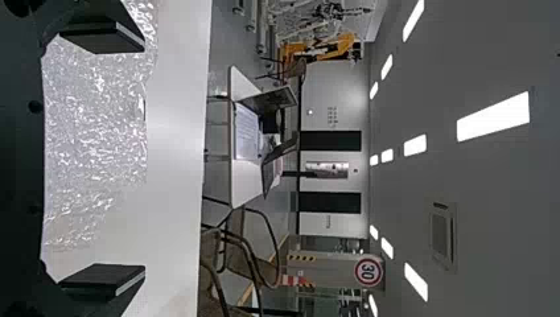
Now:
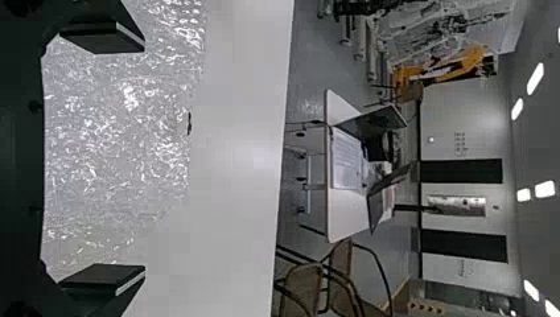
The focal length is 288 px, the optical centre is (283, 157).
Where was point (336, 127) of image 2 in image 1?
[238, 103]
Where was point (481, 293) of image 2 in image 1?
[341, 240]
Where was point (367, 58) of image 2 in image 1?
[258, 30]
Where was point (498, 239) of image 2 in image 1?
[355, 196]
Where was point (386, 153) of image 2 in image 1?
[278, 127]
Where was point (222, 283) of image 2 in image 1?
[165, 246]
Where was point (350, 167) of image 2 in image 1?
[249, 139]
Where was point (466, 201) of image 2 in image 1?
[335, 166]
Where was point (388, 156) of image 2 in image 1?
[280, 129]
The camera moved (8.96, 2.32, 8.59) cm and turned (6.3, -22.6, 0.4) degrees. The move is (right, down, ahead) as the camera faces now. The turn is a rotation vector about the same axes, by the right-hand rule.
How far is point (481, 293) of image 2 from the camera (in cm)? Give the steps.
In image 1: (341, 240)
Lens distortion: small
Corrected for the turn = (341, 240) rotated by (-6.3, 22.6, -0.4) degrees = (484, 295)
Disparity in x = 484 - 481 = 3 px, too small to triangulate
Estimated depth ≈ 630.6 cm
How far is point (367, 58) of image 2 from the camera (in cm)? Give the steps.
In image 1: (258, 30)
Lens distortion: small
Corrected for the turn = (258, 30) rotated by (-6.3, 22.6, -0.4) degrees = (372, 62)
Disparity in x = 372 - 367 = 5 px, too small to triangulate
Estimated depth ≈ 428.5 cm
